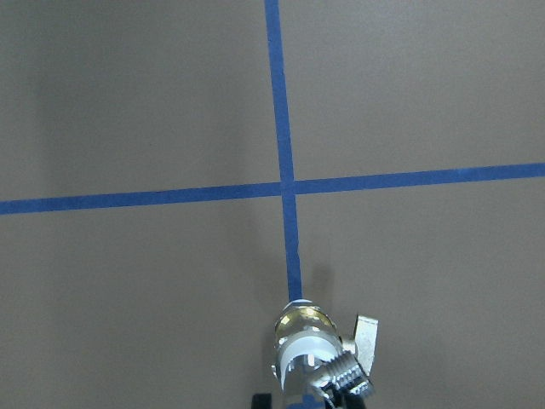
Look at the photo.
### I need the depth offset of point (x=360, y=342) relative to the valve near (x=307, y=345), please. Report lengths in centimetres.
Point (x=360, y=342) is 3.1 cm farther back.

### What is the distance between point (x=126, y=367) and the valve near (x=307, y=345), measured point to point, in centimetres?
Roughly 16.6 cm.

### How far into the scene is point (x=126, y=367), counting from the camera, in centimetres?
29.5 cm.

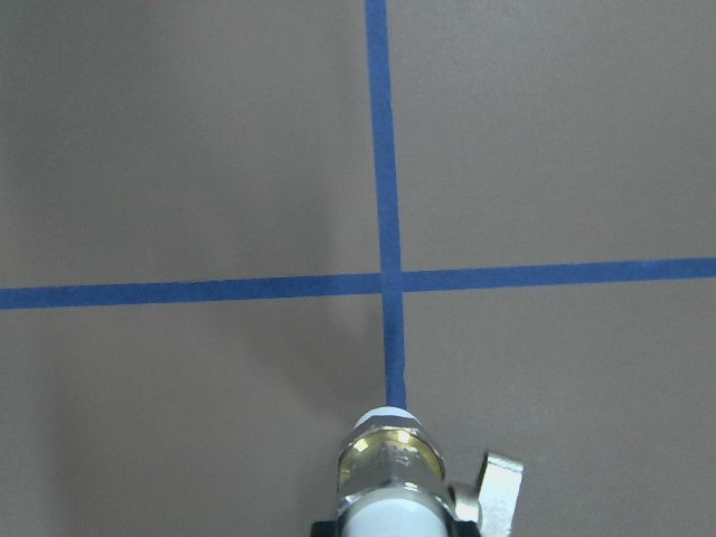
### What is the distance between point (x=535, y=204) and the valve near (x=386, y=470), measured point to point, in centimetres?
Roughly 14.7 cm.

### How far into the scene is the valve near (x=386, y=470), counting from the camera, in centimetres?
16.9 cm.

